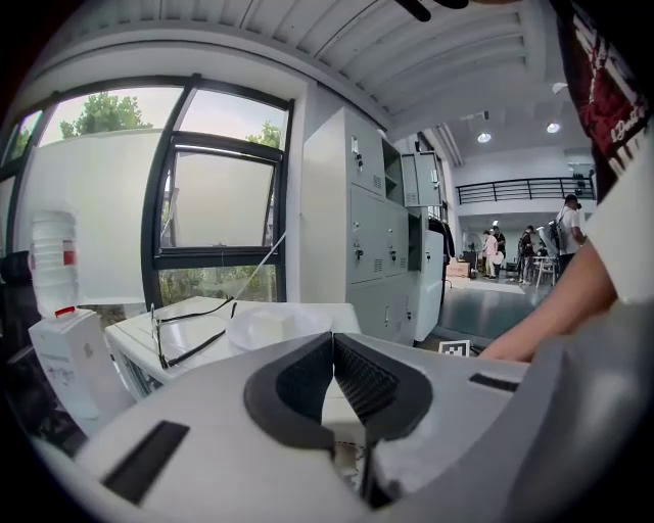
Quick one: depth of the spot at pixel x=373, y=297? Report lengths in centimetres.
~75.8 centimetres
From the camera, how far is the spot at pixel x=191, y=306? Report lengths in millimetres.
~256 millimetres
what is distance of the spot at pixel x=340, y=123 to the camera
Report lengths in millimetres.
~620 millimetres
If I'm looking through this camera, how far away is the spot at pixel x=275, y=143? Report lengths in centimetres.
~117.7 centimetres
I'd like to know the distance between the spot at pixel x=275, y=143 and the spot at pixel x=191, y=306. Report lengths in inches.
~58.5 inches
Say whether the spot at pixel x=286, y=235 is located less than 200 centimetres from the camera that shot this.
yes
